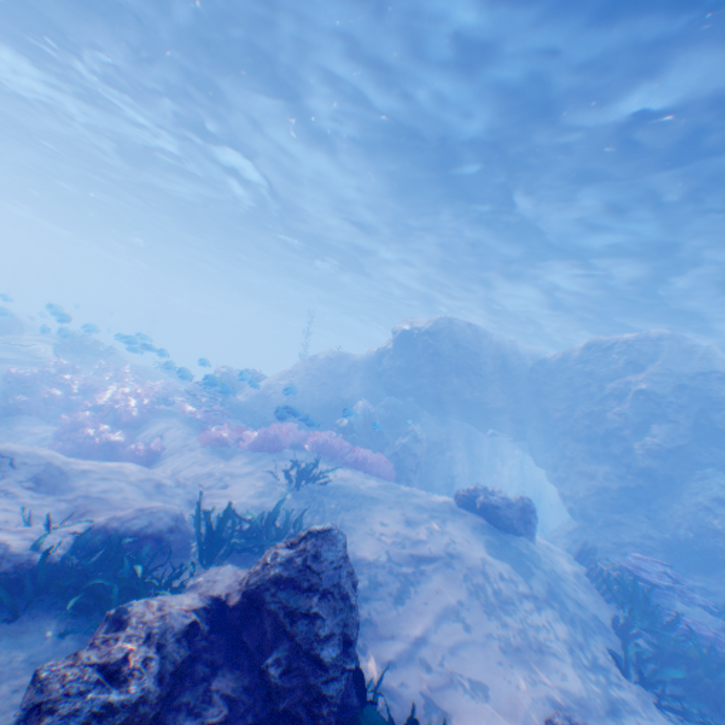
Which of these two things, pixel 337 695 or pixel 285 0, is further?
pixel 285 0

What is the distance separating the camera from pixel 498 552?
374 inches

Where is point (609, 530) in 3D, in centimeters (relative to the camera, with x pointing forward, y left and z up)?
(1483, -805, -555)

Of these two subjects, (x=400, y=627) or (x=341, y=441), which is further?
(x=341, y=441)

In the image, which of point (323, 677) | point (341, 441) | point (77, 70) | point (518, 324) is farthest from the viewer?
point (518, 324)

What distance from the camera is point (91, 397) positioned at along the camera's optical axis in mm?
19548

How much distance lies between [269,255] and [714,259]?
25.5 meters

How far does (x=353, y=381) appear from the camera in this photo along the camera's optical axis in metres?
19.6

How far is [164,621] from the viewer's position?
3.71m

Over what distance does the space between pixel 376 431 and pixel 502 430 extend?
5900mm

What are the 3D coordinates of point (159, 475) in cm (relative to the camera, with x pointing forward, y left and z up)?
(994, 454, -255)

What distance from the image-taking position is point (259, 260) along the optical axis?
35.2 meters

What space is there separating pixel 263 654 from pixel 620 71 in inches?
518

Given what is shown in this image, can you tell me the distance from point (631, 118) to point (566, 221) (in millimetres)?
5251

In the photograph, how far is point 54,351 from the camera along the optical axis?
2302 cm

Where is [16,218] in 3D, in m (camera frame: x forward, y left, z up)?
(51.23, 39.15, 16.16)

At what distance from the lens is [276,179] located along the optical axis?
2125 cm

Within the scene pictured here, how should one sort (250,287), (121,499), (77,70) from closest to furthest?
(121,499) < (77,70) < (250,287)

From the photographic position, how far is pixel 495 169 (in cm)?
1543

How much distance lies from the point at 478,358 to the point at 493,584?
1088 centimetres

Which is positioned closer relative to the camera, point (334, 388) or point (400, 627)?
point (400, 627)

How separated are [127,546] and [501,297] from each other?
23307mm

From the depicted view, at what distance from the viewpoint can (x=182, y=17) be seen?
44.1ft
